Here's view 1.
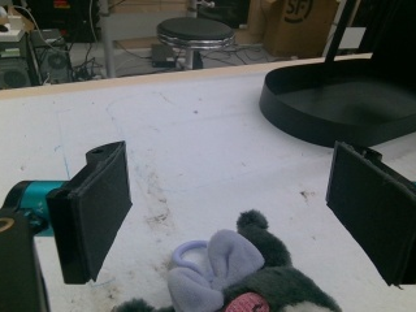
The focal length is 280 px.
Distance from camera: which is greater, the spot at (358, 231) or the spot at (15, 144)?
The spot at (15, 144).
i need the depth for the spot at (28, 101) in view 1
0.318 m.
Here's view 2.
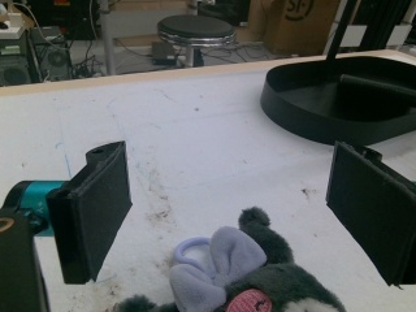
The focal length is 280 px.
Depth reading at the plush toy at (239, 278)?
0.120 m.
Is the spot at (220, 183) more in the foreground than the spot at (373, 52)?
Yes.
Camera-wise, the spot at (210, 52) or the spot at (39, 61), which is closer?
The spot at (39, 61).
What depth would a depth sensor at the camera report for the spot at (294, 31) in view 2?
2.556 m.
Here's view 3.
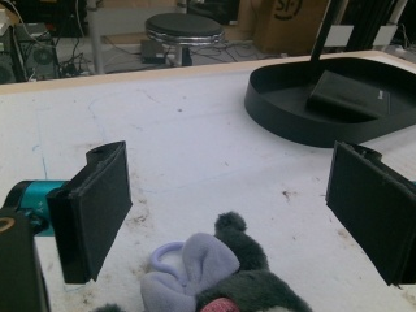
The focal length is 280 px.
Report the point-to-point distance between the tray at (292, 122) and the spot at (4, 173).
0.260 m.
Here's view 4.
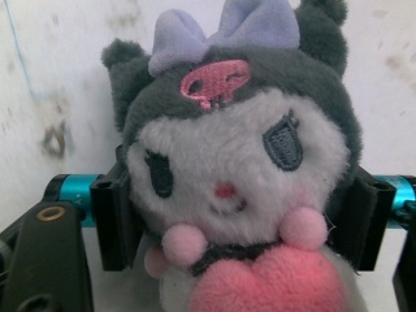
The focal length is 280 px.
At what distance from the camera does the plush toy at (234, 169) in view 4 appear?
0.068 m.
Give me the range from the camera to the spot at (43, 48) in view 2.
1.359 m.
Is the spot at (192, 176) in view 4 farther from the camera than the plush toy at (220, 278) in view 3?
No.
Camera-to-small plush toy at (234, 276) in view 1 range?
0.123 m.
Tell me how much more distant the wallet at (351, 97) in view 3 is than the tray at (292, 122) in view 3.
0.075 m.
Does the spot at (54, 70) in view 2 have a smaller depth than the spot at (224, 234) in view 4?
No.
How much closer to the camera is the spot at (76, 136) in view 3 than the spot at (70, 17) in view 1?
1.951 m.
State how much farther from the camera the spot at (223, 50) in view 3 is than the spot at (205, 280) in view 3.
2.409 m.
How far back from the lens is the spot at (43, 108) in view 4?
0.121 m.
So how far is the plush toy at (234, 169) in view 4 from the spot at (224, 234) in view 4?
0.017 m.
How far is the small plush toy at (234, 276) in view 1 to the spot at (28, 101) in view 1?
0.315 m.
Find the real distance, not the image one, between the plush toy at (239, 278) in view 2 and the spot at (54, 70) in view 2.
1.610 m.
